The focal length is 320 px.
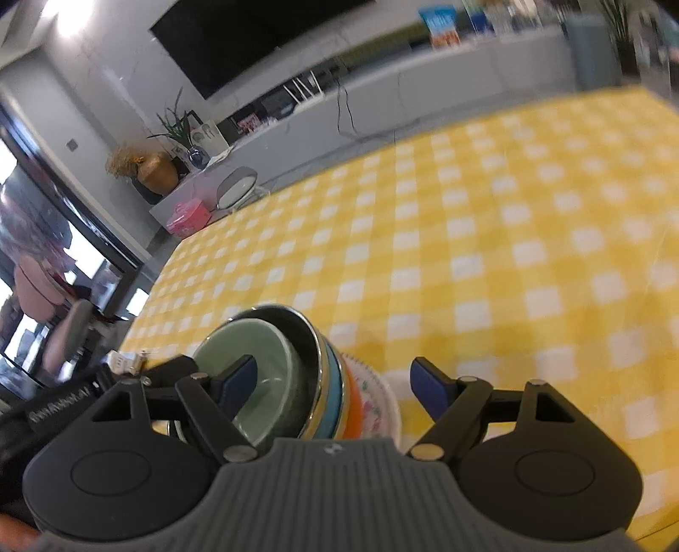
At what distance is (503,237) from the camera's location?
27.7 centimetres

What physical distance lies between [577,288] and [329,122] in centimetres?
159.5

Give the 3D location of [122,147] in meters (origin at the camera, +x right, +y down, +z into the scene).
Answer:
(-1.810, -1.171, 2.060)

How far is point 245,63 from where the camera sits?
1.420 metres

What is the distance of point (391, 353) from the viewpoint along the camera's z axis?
0.268m

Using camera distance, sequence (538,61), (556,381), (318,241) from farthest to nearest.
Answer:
(538,61)
(318,241)
(556,381)

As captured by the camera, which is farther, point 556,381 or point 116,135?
point 116,135

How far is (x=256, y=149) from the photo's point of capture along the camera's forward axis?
5.640ft

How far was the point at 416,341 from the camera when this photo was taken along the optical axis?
263mm

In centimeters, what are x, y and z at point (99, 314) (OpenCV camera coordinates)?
(-138.0, 16.3, 147.7)

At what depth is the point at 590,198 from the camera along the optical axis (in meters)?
0.241

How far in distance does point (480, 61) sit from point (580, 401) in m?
1.545

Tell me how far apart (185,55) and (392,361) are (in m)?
2.038

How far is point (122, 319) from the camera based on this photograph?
1.576 m

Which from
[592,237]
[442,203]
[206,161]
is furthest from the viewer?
[206,161]

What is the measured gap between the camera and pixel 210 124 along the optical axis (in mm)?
1825

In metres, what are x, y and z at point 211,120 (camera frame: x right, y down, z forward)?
(-0.845, -1.127, 1.837)

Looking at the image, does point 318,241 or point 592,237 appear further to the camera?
point 318,241

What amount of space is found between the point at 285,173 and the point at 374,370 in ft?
5.832

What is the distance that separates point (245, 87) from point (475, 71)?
4.343 ft

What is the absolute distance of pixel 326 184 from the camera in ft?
1.739

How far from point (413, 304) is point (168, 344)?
406 millimetres

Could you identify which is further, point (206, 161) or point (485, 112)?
point (206, 161)
